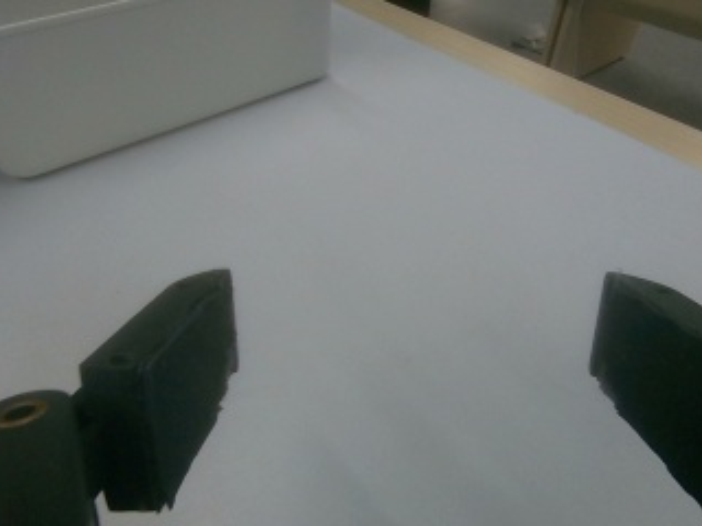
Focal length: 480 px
1. At what distance from the camera does the spot at (341,270) appear?
0.263m
2. What depth does the camera see the bin at (128,75) at?
0.318m
3. Estimate the distance from the camera to the spot at (1,163).
0.310m
4. Depth to the spot at (696,25), please.
1.324m
5. Estimate, in the real 3D scene, the distance from the spot at (604,487) to the spot at (696,25).
1.646m
